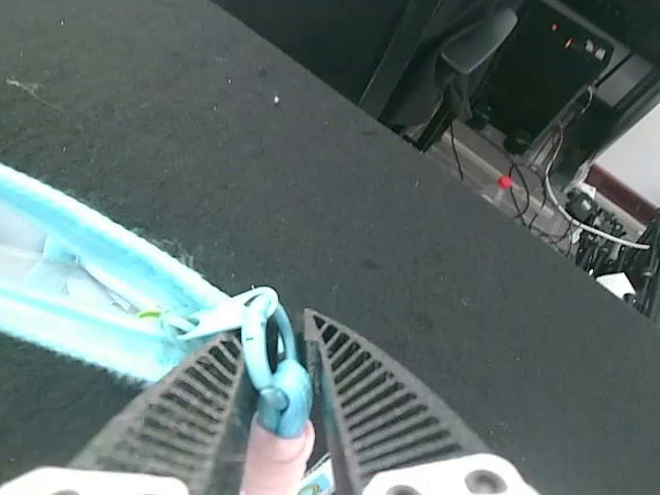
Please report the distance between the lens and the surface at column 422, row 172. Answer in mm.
430
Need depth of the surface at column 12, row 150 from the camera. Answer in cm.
33.1
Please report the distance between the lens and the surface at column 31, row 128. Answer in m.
0.343
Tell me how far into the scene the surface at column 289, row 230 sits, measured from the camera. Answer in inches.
14.4
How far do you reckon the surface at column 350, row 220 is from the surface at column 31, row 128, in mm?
224
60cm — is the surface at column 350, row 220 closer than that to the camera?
yes
